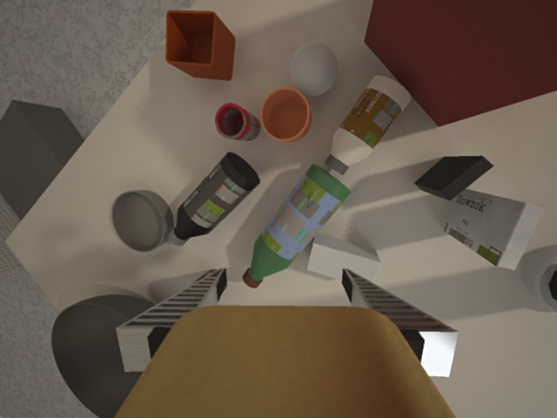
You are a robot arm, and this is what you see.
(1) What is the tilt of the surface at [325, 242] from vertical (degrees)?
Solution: 1
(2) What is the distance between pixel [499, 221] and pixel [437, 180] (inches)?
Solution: 2.6
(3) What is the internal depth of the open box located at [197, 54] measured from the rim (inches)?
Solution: 2.0
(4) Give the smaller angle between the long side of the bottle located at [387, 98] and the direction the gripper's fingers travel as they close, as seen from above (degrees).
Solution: 56
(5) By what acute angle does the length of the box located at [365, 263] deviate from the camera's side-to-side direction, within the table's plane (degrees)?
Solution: 12
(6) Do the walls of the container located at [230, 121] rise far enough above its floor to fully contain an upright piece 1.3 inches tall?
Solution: Yes.
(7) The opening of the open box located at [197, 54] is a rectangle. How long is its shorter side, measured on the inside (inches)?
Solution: 2.1
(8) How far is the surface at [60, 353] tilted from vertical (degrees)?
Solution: 5
